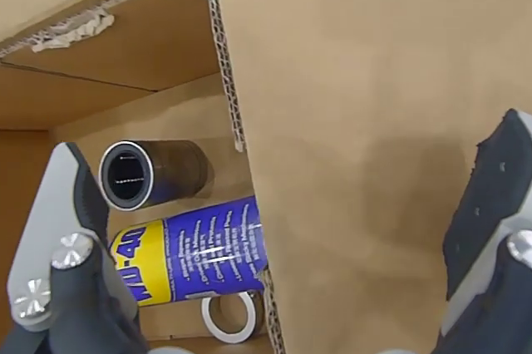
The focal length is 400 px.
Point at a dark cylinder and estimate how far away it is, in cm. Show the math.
Pixel: (147, 172)
Edge pixels: (154, 141), (155, 205)
Span in pixels = sqrt((155 - 154)^2 + (205 - 141)^2) = 64 px
Real span: about 4.7 cm
Depth = focal length * real span / span in pixels = 400 * 4.7 / 64 = 29.4 cm
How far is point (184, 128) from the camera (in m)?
0.357
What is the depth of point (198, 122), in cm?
35.3
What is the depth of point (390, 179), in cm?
14.6
